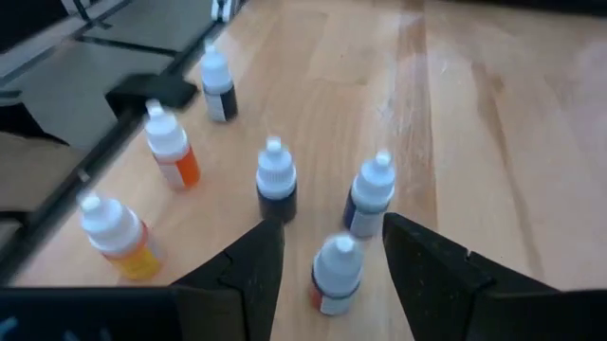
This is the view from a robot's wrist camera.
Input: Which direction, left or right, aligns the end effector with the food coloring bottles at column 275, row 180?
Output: Going by the photo, left.
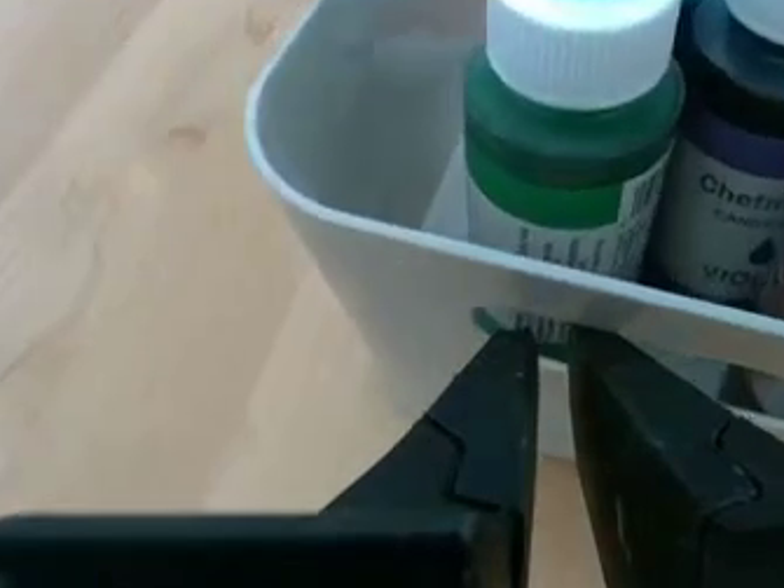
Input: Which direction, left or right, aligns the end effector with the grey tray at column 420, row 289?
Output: Going by the photo, left.
